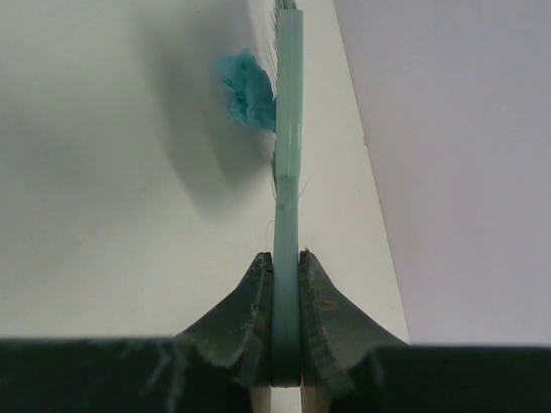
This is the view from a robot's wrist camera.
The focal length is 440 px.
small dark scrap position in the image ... not in this picture
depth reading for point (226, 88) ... 26 centimeters
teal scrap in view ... yes
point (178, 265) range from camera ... 25 centimeters
